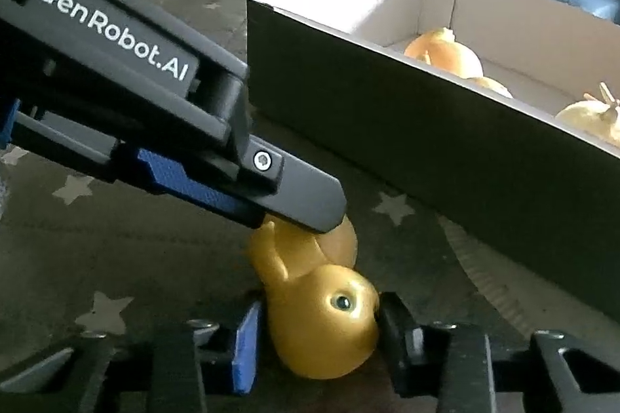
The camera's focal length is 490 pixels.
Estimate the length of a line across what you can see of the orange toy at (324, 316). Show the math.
Real size: about 4.2 cm
Opposite edges: (300, 228), (340, 376)
Size in pixels = sqrt((340 - 300)^2 + (376 - 228)^2) = 153 px
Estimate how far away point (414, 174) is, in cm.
22.9
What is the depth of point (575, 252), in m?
0.18
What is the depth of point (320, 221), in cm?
13.5
